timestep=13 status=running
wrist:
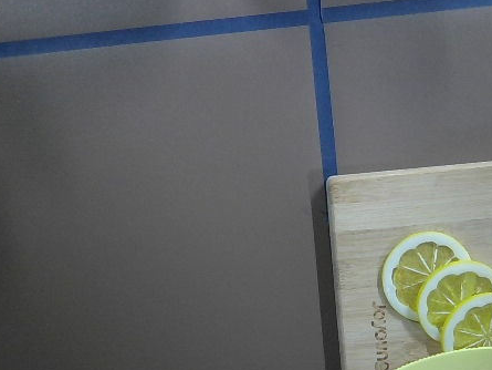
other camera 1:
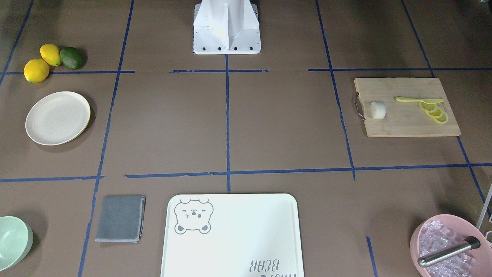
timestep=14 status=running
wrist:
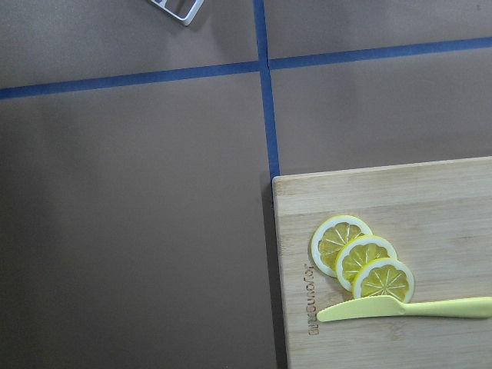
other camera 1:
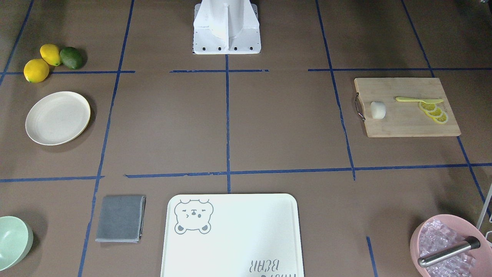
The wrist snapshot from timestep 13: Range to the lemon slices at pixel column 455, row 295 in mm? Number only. 326
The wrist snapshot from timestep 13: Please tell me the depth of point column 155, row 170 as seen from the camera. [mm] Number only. 359
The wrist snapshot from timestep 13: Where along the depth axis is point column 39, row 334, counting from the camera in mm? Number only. 371
